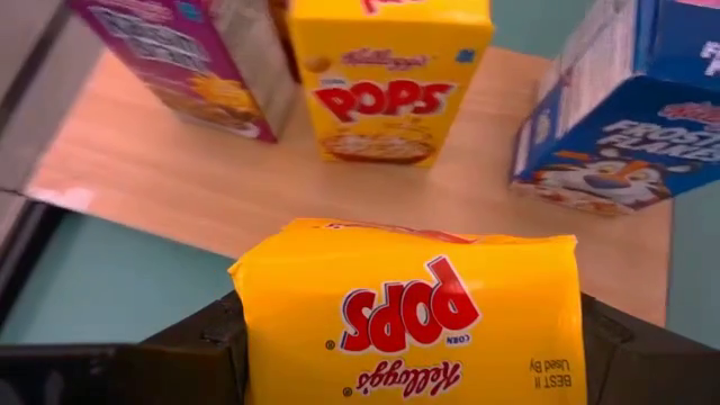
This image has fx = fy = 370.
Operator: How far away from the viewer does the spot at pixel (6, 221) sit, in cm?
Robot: Roughly 26.2 cm
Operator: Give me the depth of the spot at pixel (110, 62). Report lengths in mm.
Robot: Roughly 270 mm
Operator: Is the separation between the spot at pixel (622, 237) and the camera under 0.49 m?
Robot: Yes
